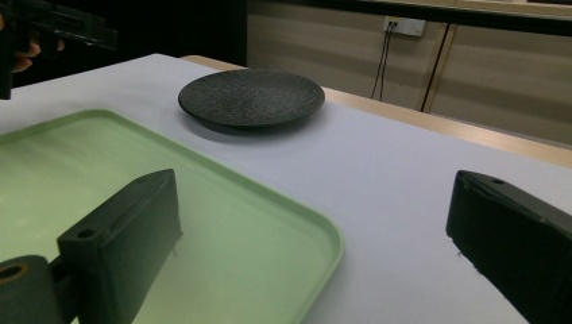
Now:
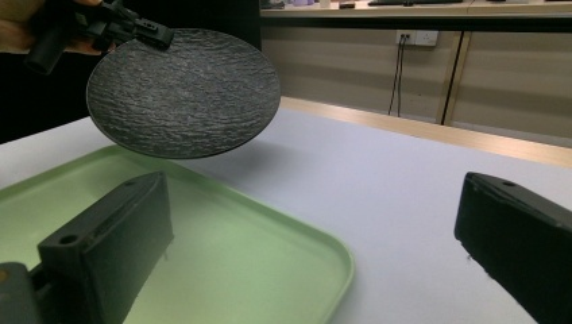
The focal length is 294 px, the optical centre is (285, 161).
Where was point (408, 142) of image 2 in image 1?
[395, 128]
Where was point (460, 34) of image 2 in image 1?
[446, 26]
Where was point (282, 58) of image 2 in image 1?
[268, 35]
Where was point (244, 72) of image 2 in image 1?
moved
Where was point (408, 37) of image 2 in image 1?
[395, 24]
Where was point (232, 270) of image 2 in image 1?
[222, 244]
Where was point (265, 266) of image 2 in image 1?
[255, 241]
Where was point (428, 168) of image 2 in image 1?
[414, 153]
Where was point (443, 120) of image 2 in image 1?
[422, 110]
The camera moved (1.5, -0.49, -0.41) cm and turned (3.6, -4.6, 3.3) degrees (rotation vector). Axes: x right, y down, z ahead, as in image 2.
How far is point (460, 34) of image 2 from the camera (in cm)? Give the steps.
Match in image 1: (446, 26)
Lens distortion: small
Corrected for the turn = (446, 26) rotated by (-3.6, 4.6, -3.3) degrees = (465, 32)
Shift in x = 465 - 460 = 5 px, too small to triangulate
Depth by eye ~ 126.4 cm
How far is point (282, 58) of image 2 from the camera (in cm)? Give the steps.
Match in image 1: (268, 35)
Lens distortion: small
Corrected for the turn = (268, 35) rotated by (-3.6, 4.6, -3.3) degrees = (285, 57)
Shift in x = 285 - 282 = 3 px, too small to triangulate
Depth by eye ~ 182.8 cm
